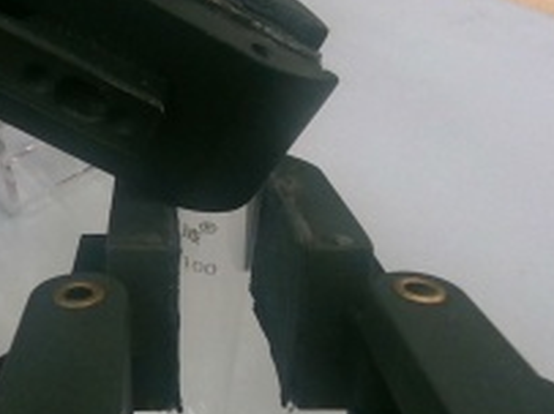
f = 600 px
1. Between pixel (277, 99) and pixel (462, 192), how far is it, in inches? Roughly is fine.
9 inches.
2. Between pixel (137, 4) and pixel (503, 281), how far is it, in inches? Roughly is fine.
8 inches.
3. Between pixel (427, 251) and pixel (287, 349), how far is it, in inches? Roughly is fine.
7 inches.
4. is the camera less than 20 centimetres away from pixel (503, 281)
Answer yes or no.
No.
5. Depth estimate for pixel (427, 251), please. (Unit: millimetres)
259 millimetres.
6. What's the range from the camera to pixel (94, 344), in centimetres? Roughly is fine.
6 centimetres.
